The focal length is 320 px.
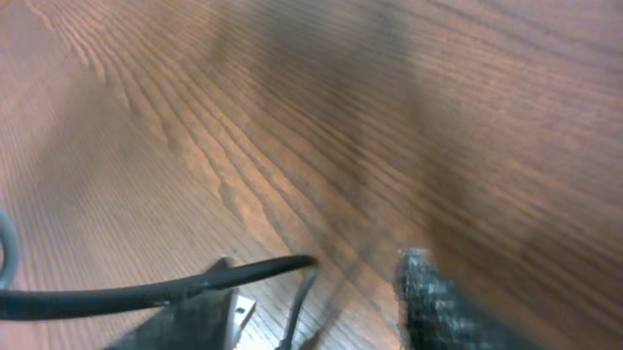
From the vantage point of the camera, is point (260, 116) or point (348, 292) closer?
point (348, 292)

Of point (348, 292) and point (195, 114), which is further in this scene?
point (195, 114)

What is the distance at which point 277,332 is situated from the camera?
18.2cm

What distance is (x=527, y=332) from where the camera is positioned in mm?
142

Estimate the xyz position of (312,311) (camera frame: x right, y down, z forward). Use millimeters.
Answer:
(2, 79, 180)

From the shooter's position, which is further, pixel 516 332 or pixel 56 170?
pixel 56 170

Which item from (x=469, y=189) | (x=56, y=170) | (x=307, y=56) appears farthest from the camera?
(x=56, y=170)

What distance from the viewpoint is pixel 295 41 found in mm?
273

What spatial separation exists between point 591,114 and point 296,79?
0.618 ft

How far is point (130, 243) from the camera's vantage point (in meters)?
0.253

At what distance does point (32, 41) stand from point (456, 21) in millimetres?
623

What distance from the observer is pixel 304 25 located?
0.277 m

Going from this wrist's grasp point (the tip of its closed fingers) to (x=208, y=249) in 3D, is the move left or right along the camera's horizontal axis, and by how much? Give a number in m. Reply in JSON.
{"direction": "left", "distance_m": 0.070}

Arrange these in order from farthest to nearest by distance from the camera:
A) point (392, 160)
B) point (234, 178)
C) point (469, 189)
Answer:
point (234, 178)
point (392, 160)
point (469, 189)

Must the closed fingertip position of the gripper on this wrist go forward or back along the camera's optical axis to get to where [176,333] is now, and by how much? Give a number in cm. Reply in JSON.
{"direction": "back", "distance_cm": 2.9}

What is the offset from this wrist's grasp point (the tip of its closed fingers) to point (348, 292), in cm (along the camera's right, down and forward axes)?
(2.2, 3.2, 8.2)

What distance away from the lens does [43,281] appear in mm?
274

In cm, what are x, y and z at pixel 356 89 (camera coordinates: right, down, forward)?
(3.5, -6.1, 22.9)

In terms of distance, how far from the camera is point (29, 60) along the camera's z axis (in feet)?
1.558

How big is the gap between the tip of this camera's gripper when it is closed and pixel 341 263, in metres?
0.094

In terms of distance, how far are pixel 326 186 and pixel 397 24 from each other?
137mm

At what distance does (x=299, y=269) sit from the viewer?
192 millimetres

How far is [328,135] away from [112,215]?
20.2cm

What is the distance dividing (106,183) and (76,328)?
0.123 meters

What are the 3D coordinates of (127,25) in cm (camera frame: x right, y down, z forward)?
(-23.4, -19.1, 40.3)

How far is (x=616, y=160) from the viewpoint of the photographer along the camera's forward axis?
154 mm

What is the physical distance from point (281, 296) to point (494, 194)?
13.3cm
